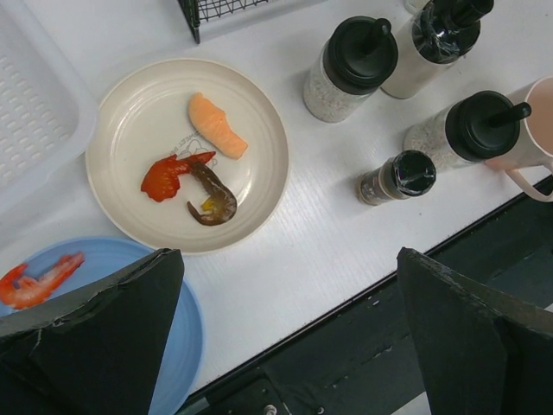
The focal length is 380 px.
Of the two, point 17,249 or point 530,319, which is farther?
point 17,249

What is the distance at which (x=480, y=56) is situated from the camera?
455 millimetres

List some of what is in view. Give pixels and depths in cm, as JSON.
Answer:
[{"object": "red shrimp", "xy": [166, 175], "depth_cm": 37.9}, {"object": "brown shrimp", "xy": [212, 199], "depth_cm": 39.0}, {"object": "cream plate", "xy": [136, 113], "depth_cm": 39.1}]

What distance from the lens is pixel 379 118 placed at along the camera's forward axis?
1.417 feet

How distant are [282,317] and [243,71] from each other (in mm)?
271

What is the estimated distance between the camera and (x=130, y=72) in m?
0.40

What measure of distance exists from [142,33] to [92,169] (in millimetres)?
157

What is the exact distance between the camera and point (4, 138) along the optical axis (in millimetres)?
376

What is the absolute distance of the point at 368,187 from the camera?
386 mm

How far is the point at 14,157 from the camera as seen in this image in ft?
1.24

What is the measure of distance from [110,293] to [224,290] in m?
0.31

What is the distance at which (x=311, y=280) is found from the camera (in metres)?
0.41

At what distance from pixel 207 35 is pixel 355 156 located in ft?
0.69

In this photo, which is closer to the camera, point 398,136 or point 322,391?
point 322,391

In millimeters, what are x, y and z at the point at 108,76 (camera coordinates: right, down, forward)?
(-174, -136, 395)

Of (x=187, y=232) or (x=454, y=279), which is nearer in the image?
(x=454, y=279)

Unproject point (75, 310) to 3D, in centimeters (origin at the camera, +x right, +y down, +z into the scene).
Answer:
(-4.5, 2.3, 8.6)

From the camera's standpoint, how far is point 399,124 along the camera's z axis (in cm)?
43.5
